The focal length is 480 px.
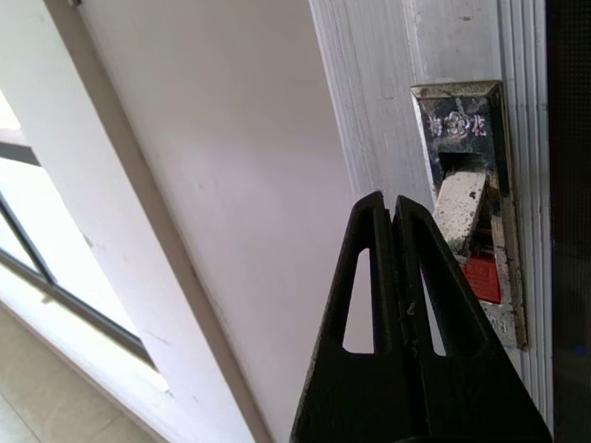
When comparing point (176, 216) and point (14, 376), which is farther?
point (14, 376)

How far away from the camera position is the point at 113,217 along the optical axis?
95.1cm

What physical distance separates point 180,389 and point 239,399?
285 mm

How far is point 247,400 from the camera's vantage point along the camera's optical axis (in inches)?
41.27

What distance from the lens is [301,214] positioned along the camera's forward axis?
584 millimetres

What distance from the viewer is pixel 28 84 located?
91.0 centimetres

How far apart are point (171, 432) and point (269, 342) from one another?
40.36 inches

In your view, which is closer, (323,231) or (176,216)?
(323,231)

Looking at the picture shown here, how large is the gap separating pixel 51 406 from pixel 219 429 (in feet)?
4.86

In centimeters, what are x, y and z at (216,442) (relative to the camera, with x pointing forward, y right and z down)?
(128.6, -20.2, 57.8)

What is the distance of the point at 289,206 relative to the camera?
593 mm

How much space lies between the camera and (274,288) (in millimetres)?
720

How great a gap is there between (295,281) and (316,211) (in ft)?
0.48

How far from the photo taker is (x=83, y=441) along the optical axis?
2077mm

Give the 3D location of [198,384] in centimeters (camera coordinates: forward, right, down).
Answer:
(113.2, -21.9, 37.3)

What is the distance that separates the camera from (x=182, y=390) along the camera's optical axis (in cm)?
125.0

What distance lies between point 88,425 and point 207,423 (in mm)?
1154

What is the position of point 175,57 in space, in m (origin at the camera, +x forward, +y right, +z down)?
(0.605, -0.143, -0.198)

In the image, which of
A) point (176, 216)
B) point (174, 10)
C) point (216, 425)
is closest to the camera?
point (174, 10)

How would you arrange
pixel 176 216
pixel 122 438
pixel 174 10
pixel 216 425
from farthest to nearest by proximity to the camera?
1. pixel 122 438
2. pixel 216 425
3. pixel 176 216
4. pixel 174 10

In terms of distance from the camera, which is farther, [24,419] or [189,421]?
[24,419]

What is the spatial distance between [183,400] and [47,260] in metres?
1.20

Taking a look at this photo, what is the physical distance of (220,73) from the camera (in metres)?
0.56
